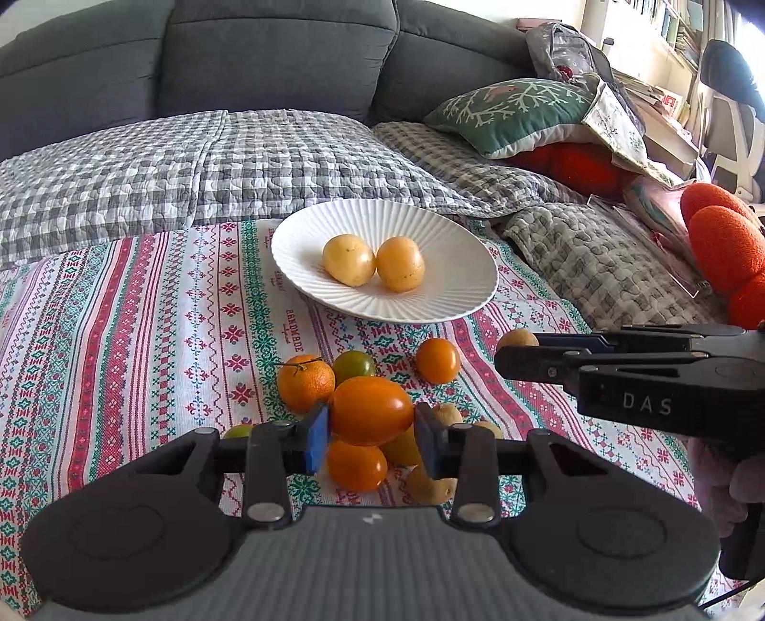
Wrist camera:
First claim: the pale yellow fruit near (426,490) is not nearer the camera than the tan round fruit near (349,262). Second claim: the tan round fruit near (349,262) is not nearer the camera than the pale yellow fruit near (426,490). Which is mistaken, the first claim or the second claim? Format: JSON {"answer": "the first claim"}
Would the tan round fruit near (349,262) need a longer hook than the pale yellow fruit near (426,490) to pull it in to the camera? Format: JSON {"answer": "yes"}
Suppose two grippers wait at opposite side edges of the image. Which one, left or right, has the shorter reach to the striped cloth near (131,343)? Format: JSON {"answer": "left"}
